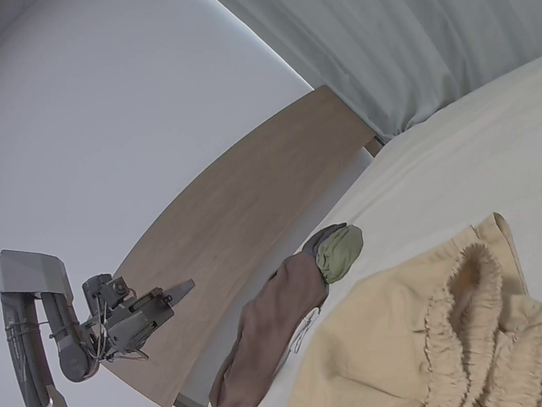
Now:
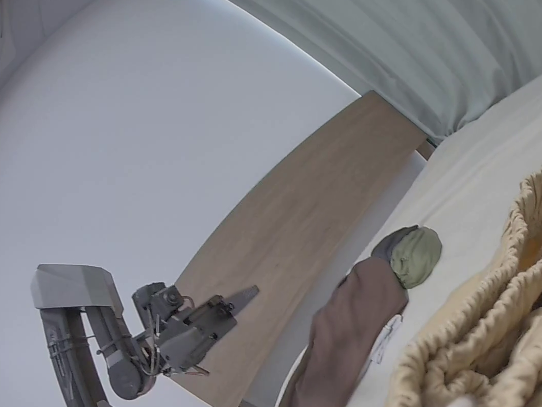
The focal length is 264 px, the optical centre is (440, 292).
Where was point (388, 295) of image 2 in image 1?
[309, 289]
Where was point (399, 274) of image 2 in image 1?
[322, 269]
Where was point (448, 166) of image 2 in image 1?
[387, 166]
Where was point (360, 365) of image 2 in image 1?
[279, 354]
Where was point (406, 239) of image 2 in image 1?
[332, 236]
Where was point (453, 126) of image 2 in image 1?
[401, 126]
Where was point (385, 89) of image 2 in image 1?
[338, 85]
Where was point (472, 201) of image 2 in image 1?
[395, 202]
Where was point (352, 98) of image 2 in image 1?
[304, 92]
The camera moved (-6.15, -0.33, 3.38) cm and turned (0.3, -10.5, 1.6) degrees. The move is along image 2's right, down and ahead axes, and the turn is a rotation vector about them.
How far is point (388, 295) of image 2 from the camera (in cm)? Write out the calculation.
In image 1: (309, 289)
Lens distortion: too large to triangulate
Depth by eye ≈ 46.1 cm
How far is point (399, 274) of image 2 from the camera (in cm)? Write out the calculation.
In image 1: (322, 269)
Lens distortion: too large to triangulate
Depth by eye ≈ 48.1 cm
